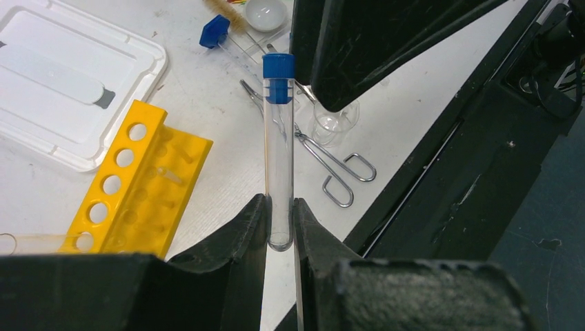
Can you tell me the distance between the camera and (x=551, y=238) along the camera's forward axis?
0.42m

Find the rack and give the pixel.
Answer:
(138,186)

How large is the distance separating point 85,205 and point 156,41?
27.8cm

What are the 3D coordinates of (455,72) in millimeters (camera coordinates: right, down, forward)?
(263, -154, 473)

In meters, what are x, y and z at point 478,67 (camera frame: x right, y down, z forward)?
(0.304, -0.164, 0.478)

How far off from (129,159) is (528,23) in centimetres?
65.5

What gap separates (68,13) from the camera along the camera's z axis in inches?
17.94

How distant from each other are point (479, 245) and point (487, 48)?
321 millimetres

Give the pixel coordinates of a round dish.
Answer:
(265, 13)

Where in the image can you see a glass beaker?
(334, 121)

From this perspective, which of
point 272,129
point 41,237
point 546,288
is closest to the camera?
point 272,129

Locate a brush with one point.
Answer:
[224, 7]

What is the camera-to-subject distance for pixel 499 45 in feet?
1.60

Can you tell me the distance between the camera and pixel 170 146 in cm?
40.7

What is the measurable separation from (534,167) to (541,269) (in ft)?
0.48

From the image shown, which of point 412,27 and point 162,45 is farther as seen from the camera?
point 162,45

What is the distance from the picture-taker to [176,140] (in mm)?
411

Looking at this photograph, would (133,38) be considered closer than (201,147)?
No

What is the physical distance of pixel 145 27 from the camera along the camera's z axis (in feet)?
1.51

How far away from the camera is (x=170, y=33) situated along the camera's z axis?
1.514 ft

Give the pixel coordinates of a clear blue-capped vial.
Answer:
[279, 152]

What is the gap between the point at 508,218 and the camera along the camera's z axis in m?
0.42
